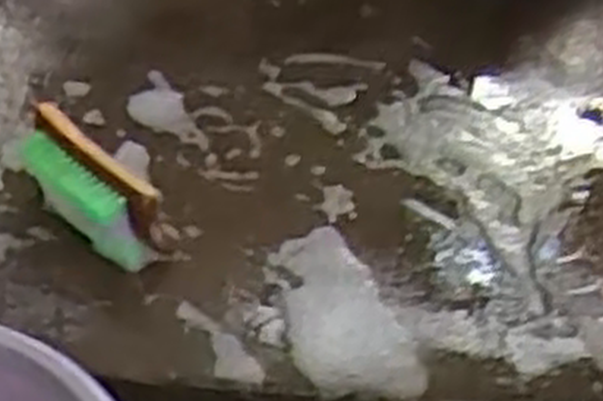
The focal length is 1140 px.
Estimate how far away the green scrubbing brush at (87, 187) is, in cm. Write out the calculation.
Edges: (20, 141), (157, 256)
Actual span across the line of sight: about 10.7 cm
Apparent span = sqrt((157 - 20)^2 + (256 - 141)^2) = 179 px
Depth = focal length * actual span / apparent span = 1140 * 10.7 / 179 = 68.1 cm
